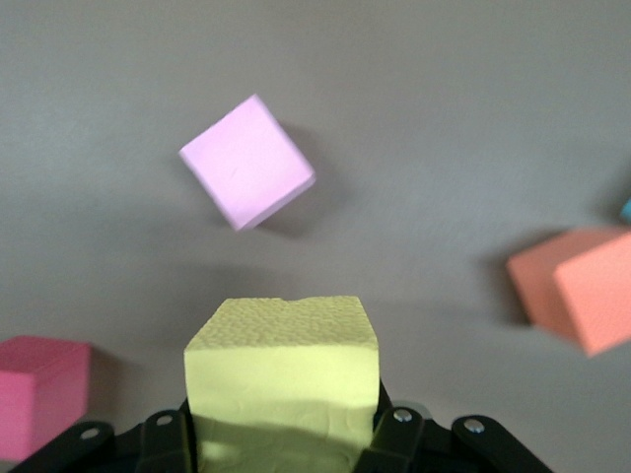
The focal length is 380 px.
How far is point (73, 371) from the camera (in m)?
0.290
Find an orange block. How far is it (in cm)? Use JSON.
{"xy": [573, 278], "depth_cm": 23.8}
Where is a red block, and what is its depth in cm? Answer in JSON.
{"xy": [44, 371], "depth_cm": 25.9}
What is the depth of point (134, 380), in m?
0.309
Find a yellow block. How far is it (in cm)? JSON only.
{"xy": [283, 373], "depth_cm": 11.1}
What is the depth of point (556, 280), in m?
0.241
